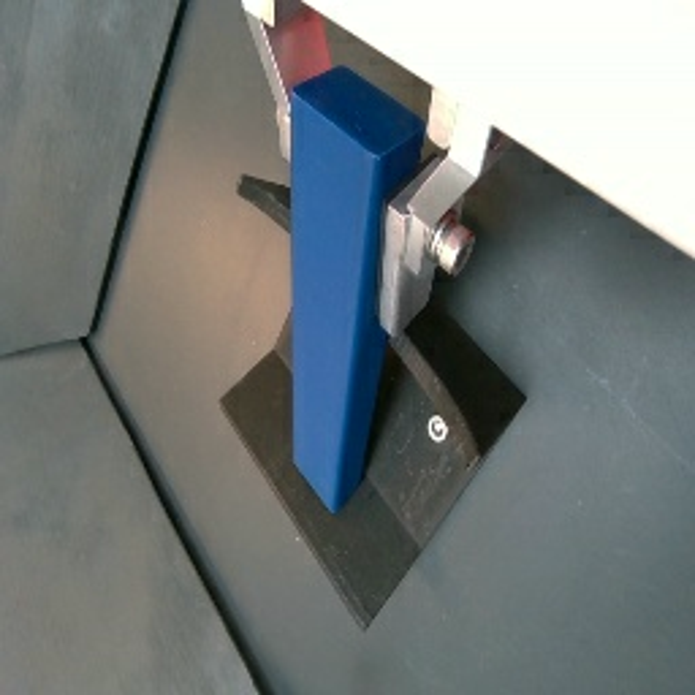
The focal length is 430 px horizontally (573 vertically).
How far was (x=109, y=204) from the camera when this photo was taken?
0.330 metres

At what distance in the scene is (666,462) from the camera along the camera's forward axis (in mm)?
161

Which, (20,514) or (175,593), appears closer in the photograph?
(175,593)

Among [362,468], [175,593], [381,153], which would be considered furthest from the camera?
[175,593]

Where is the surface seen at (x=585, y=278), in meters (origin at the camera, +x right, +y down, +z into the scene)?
(0.100, -0.021, 0.172)

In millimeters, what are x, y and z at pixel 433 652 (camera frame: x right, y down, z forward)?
(49, 120, 221)

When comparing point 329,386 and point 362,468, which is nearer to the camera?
point 329,386

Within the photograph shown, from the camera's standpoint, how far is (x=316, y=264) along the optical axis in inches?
5.50

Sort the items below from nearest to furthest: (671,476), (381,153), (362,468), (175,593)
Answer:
(381,153)
(671,476)
(362,468)
(175,593)

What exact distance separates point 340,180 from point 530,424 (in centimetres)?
12.5

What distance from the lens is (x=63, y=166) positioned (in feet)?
1.037

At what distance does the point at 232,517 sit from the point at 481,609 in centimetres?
17.3

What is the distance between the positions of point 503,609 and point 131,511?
0.272 meters

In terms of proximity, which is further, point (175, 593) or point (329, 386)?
point (175, 593)

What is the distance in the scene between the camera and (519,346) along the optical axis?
0.187m

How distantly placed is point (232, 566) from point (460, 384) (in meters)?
0.218

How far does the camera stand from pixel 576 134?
0.216 feet

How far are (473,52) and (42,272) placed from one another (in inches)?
15.23

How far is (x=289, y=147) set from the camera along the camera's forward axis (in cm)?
13.7

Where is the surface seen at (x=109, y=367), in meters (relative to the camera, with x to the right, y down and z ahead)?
(-0.203, 0.014, 0.371)

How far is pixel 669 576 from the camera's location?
16.3 cm

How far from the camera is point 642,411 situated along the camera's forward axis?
0.164m

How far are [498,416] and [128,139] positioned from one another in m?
0.297
